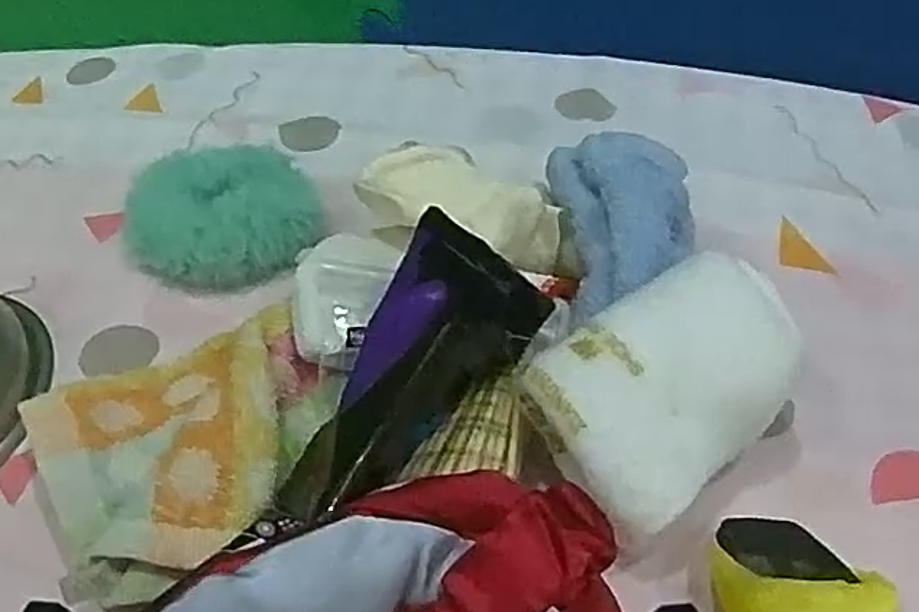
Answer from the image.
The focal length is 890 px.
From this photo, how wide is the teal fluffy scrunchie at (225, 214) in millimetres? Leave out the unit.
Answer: 81
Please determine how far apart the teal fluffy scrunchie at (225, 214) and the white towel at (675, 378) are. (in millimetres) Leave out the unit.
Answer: 190
